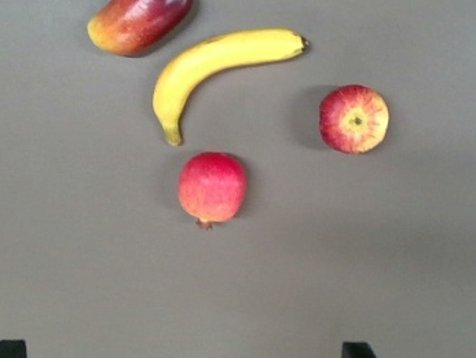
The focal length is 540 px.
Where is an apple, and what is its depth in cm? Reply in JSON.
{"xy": [355, 117], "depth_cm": 55.1}
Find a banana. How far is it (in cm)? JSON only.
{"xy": [248, 46], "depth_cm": 57.7}
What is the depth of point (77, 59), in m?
0.634
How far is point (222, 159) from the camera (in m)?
0.589
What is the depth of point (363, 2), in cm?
58.9
